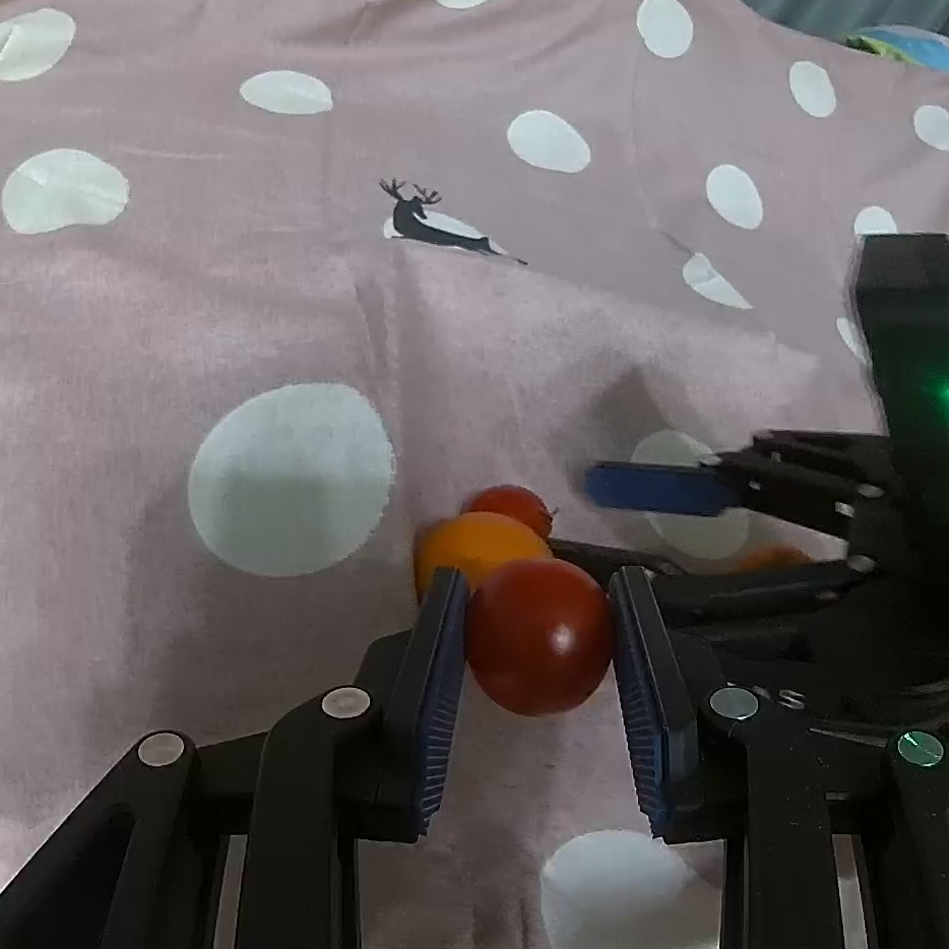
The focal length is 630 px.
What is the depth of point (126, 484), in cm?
16.6
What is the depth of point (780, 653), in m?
0.13
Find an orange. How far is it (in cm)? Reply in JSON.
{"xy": [476, 543], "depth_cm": 17.3}
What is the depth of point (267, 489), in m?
0.18
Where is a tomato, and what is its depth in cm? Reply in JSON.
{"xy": [538, 620], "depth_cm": 10.6}
